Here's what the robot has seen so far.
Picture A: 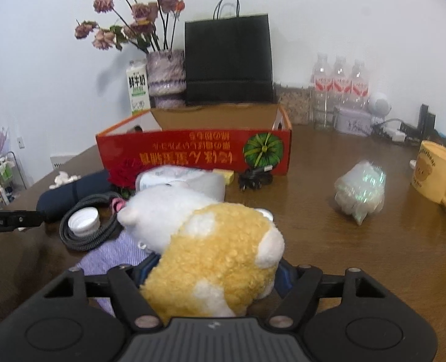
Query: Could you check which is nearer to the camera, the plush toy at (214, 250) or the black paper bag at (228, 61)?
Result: It looks like the plush toy is nearer.
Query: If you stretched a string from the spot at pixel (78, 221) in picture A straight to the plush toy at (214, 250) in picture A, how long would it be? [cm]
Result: Around 21.0 centimeters.
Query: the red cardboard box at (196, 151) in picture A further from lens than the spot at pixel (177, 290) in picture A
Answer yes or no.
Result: Yes.
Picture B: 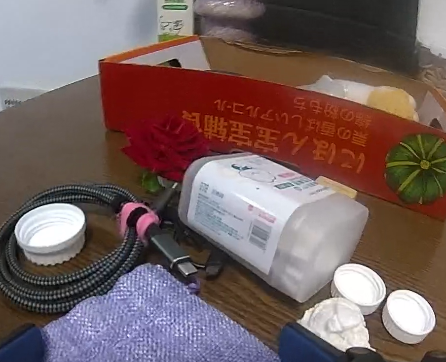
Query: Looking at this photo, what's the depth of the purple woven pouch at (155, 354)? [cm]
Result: About 13.3 centimeters from the camera.
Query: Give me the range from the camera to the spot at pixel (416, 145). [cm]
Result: Approximately 24.5 centimeters.
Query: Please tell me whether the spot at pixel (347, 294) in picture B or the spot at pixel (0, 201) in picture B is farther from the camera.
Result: Probably the spot at pixel (0, 201) in picture B.
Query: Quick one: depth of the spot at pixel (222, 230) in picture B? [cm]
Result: I'd estimate 17.7 centimeters.
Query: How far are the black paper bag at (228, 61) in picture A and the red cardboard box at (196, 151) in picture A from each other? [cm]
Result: Estimated: 39.2 centimeters.
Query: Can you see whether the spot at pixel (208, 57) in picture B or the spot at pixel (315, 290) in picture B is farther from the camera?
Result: My answer is the spot at pixel (208, 57) in picture B.
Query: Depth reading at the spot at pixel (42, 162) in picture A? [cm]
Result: Roughly 114.9 centimeters from the viewpoint.
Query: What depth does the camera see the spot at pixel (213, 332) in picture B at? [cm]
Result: Roughly 14.7 centimeters.
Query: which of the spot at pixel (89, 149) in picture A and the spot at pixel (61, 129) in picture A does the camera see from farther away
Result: The spot at pixel (61, 129) in picture A is further.
